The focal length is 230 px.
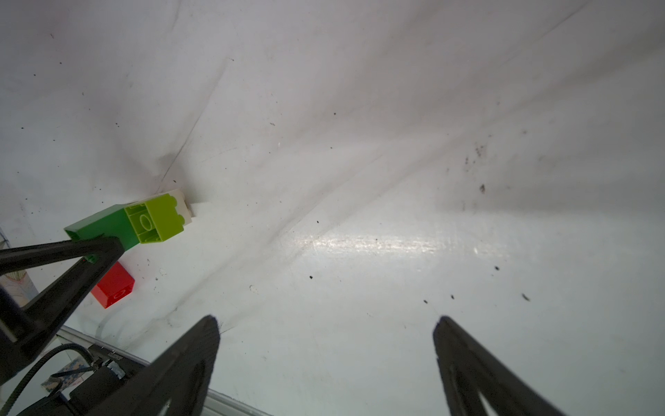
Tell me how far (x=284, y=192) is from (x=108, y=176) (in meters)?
0.225

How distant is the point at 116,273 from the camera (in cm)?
30.6

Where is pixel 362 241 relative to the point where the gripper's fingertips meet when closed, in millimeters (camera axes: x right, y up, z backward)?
(25, 24, -64)

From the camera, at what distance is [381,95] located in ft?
0.415

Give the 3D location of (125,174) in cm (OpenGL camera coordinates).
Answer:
(-20.8, 2.4, -24.2)

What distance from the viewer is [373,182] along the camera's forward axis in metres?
0.143

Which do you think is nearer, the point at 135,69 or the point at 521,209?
the point at 521,209

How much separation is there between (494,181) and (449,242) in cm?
4.0

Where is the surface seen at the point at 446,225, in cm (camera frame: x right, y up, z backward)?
(7.1, -1.4, -13.5)

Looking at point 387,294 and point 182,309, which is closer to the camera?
point 387,294

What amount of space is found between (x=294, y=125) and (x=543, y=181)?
0.447 feet

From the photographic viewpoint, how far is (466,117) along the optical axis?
115 millimetres

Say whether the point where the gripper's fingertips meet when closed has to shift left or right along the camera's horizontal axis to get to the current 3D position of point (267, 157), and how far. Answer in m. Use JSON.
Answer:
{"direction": "left", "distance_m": 0.042}

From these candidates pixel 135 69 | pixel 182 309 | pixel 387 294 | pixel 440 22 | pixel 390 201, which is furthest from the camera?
pixel 182 309

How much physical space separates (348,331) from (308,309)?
0.037 metres

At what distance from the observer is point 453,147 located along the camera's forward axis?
0.398 ft

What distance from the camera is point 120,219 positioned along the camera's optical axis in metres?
0.190

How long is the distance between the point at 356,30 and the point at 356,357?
220mm

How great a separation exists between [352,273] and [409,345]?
2.58 inches

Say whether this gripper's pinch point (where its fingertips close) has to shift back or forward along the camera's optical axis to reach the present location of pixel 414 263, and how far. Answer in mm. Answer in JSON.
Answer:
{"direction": "forward", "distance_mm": 55}

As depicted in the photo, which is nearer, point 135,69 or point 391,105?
point 391,105

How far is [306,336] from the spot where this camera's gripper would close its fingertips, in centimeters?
13.6

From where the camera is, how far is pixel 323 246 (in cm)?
17.3

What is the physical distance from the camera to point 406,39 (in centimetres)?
11.4

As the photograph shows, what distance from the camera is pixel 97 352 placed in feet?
1.466

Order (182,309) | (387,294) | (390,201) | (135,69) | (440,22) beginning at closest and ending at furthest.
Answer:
(440,22)
(390,201)
(387,294)
(135,69)
(182,309)

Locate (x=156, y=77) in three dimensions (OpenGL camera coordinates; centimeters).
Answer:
(-13.3, 9.0, -18.3)
